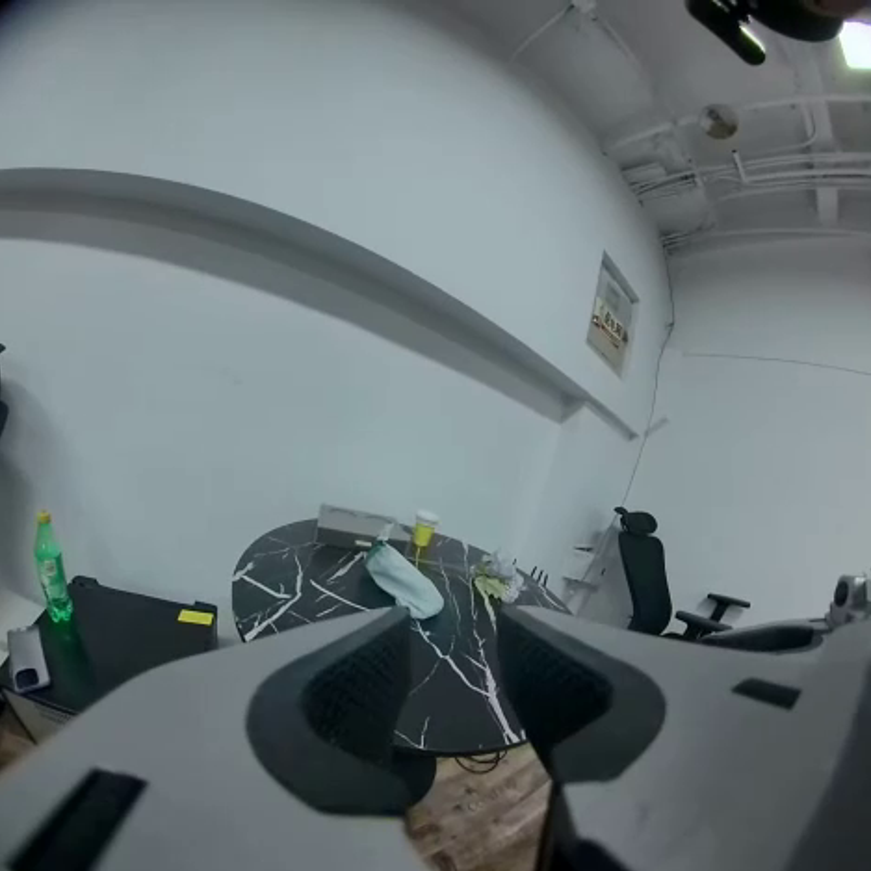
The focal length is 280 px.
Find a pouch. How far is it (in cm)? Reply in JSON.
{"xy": [405, 578], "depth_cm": 50.4}
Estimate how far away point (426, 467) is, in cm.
102.3
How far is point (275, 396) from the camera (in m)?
0.711
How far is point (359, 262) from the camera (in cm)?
67.7
